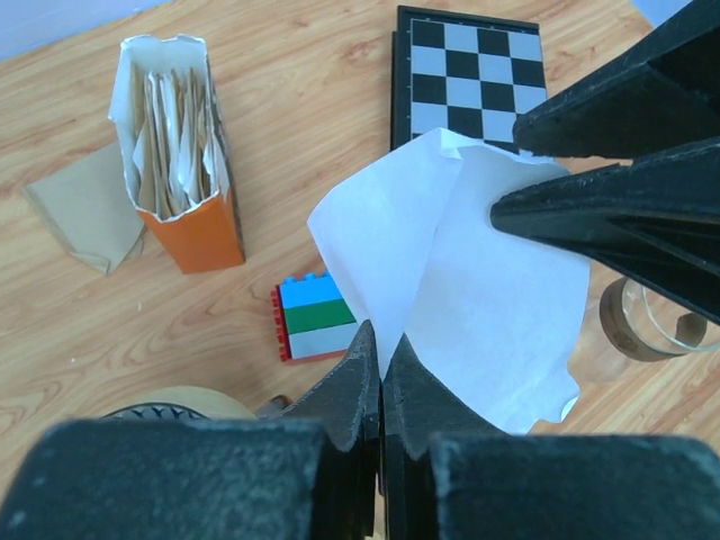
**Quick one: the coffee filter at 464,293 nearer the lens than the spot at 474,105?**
Yes

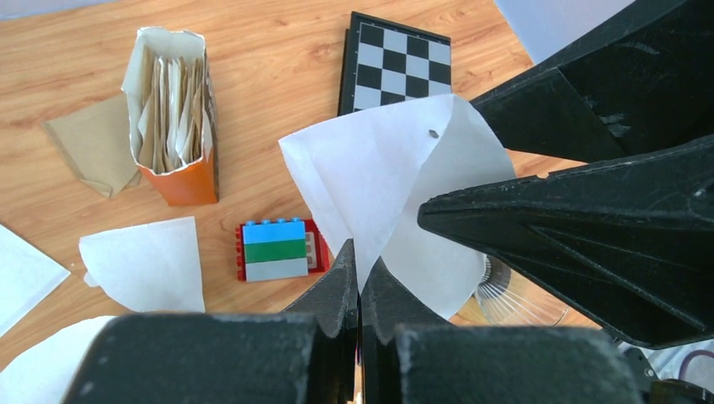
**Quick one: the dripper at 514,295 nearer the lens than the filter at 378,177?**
No

